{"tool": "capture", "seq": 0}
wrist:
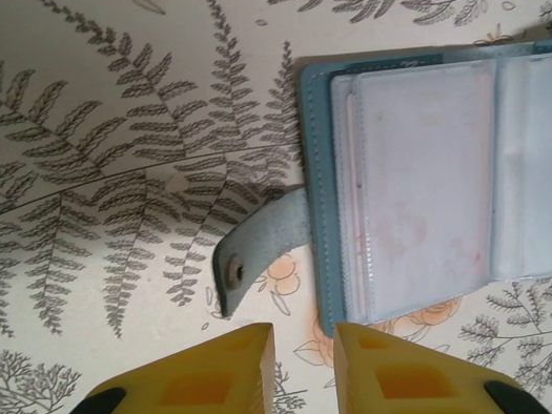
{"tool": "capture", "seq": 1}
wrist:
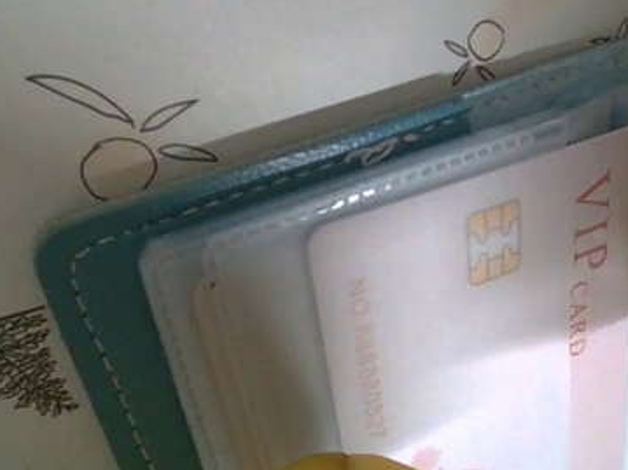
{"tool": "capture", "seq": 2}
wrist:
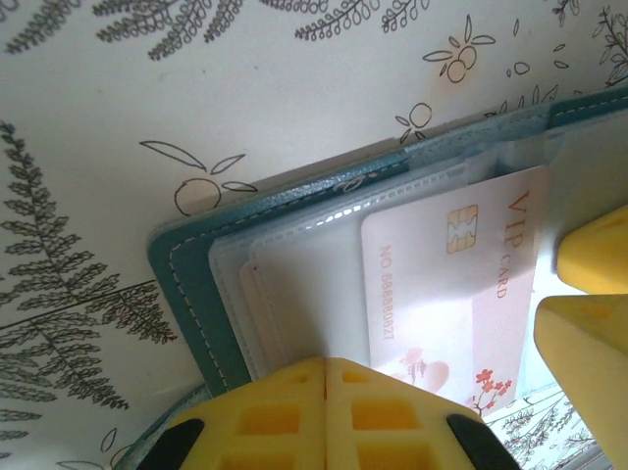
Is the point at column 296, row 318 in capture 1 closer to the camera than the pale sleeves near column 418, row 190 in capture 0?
Yes
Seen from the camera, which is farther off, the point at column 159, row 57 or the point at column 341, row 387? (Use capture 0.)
point at column 159, row 57
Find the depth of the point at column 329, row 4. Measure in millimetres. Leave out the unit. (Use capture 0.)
131
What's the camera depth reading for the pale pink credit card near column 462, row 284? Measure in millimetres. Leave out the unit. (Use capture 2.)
99
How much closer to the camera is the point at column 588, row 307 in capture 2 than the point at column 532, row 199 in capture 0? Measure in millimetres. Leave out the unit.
85
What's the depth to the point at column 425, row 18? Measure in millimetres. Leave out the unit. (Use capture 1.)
89
